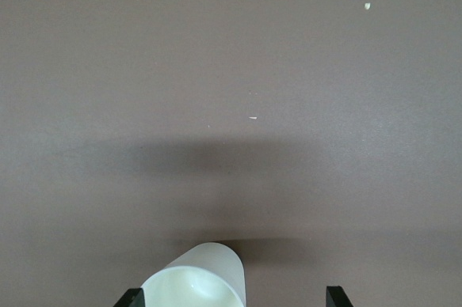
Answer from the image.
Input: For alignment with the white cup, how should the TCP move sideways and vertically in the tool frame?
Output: 0.04 m to the left and 0.06 m down, then it's aligned.
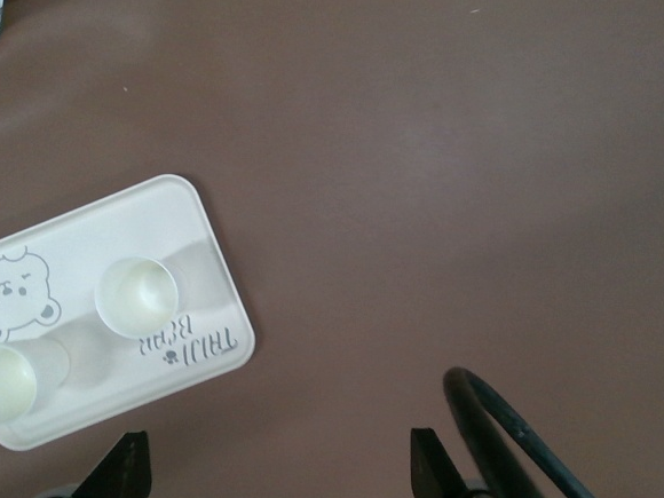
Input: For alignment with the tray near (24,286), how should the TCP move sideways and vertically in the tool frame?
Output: 0.29 m to the left and 0.01 m up, then it's aligned.
